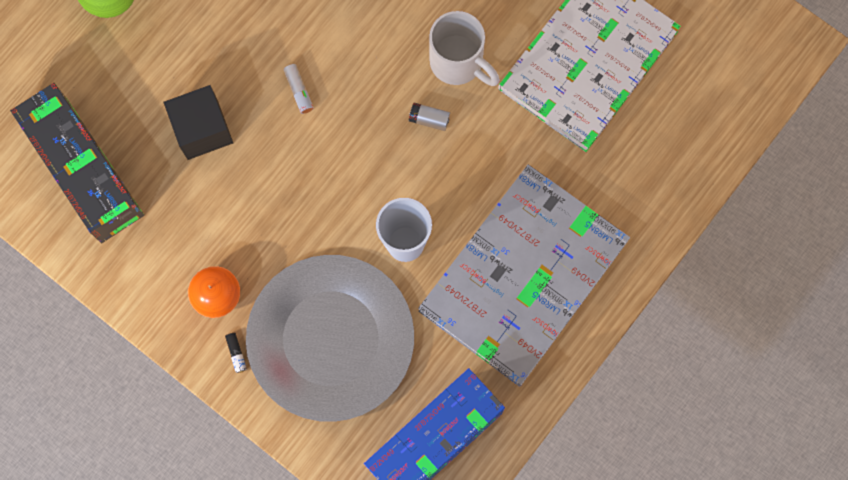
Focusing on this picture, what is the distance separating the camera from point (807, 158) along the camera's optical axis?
2.673m

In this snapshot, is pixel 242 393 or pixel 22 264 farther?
pixel 22 264

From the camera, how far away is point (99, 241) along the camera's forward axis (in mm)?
1834

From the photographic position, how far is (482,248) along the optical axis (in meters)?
1.818

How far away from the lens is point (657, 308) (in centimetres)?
261.5

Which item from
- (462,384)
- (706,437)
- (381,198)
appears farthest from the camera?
(706,437)

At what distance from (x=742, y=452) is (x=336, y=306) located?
3.430 ft

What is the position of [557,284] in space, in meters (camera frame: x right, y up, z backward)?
(0.169, -0.056, -1.808)

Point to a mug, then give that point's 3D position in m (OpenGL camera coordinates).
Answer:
(459, 50), at (0.047, 0.252, -1.897)

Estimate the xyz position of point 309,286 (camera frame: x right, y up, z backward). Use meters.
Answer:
(-0.147, -0.060, -1.826)

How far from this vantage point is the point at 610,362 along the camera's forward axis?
8.512ft

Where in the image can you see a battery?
(235,352)

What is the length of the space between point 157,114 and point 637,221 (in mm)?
646

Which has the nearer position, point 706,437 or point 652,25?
point 652,25

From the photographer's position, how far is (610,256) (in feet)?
5.955

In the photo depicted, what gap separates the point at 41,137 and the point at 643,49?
0.786m

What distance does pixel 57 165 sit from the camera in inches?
70.95

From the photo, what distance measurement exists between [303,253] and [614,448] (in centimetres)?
94.4

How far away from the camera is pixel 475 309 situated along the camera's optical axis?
1802mm
